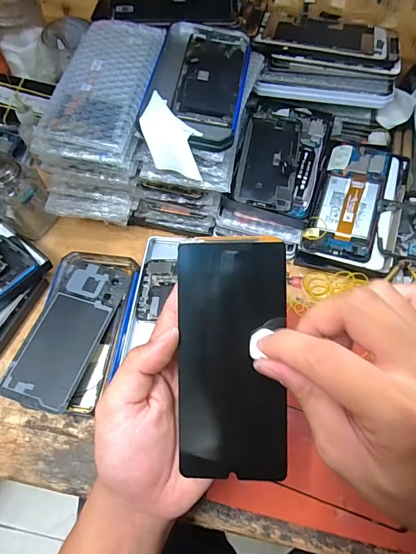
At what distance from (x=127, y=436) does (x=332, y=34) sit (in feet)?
1.57

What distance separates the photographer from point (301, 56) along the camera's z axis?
1.460 ft

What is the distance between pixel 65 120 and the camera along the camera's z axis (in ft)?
1.15

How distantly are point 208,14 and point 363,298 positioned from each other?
1.342ft

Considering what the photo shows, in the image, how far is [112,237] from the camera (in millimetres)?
469

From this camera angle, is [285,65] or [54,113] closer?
[54,113]

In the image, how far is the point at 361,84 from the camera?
44.9 cm

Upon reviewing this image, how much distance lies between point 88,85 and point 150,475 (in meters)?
0.35

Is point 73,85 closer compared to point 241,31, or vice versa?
point 73,85

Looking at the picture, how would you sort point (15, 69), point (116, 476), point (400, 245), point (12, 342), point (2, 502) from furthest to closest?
1. point (2, 502)
2. point (15, 69)
3. point (400, 245)
4. point (12, 342)
5. point (116, 476)

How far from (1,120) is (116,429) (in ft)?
1.51

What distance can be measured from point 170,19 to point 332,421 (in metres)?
0.45

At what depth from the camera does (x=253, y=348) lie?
22.1 cm

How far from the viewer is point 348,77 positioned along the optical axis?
447mm

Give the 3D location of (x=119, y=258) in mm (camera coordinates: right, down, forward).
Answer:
(-105, -21, 448)

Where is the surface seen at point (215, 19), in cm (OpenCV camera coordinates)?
(0.9, -29.6, 43.4)

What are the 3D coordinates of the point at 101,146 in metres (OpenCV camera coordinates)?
(-0.098, -0.120, 0.348)

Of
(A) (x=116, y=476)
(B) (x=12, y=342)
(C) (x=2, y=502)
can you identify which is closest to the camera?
(A) (x=116, y=476)

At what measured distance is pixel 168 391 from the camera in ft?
0.82

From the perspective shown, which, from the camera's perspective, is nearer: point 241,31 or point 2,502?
point 241,31

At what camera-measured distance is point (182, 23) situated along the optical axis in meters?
0.42

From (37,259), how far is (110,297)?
0.310 feet

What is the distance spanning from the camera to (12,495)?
3.180ft
